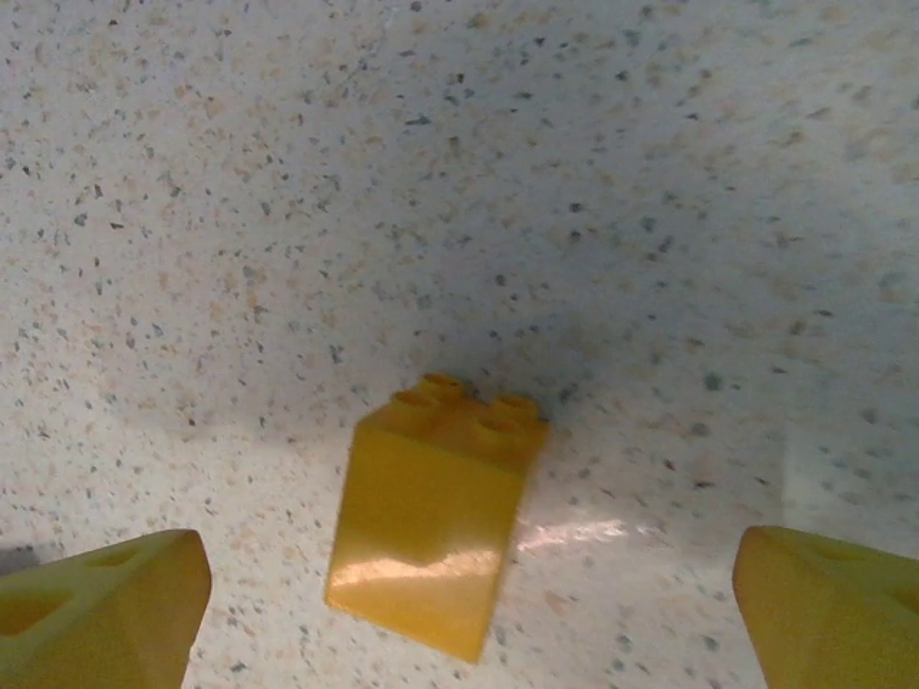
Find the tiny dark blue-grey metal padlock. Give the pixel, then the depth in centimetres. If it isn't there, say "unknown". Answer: unknown
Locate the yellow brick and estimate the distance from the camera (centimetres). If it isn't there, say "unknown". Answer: (x=435, y=540), 10 cm
